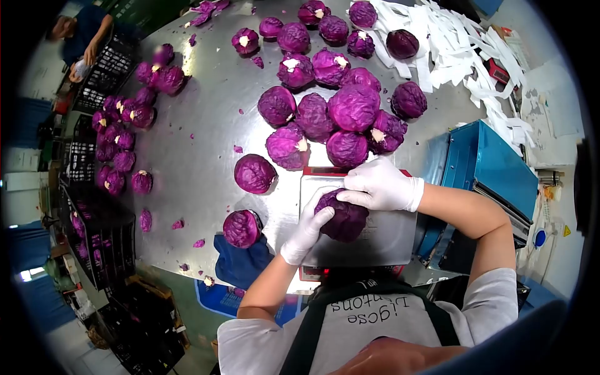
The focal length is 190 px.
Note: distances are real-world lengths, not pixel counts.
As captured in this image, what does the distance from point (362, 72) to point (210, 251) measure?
0.71m

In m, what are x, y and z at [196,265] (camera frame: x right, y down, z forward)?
(-0.374, 0.286, 0.600)

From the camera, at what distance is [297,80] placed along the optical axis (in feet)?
1.52

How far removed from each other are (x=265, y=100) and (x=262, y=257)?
0.44m

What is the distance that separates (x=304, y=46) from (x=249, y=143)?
0.35 meters

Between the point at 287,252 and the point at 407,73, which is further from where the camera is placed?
the point at 407,73

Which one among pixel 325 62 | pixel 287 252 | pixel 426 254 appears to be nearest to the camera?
pixel 287 252

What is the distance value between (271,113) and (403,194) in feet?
1.19

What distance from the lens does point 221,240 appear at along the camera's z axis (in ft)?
1.88

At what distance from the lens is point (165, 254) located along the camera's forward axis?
62.9cm

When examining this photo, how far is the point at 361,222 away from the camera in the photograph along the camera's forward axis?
11.52 inches

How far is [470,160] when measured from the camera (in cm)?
34.9

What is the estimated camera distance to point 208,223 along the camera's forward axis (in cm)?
58.1

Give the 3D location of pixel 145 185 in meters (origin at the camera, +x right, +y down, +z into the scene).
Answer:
(-0.590, -0.008, 0.572)

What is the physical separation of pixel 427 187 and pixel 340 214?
14.8 centimetres

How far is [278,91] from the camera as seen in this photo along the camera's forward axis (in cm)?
45.2

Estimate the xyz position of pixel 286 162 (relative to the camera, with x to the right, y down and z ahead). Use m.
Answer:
(-0.027, -0.064, 0.479)

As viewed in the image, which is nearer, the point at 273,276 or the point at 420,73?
the point at 273,276

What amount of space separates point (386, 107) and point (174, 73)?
72.9 centimetres

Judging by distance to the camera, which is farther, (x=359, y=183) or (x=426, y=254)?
(x=426, y=254)

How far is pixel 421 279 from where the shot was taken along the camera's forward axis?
0.51 m

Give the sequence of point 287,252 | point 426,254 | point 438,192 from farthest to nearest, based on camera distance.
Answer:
point 426,254 > point 287,252 > point 438,192

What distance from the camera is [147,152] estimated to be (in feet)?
2.02
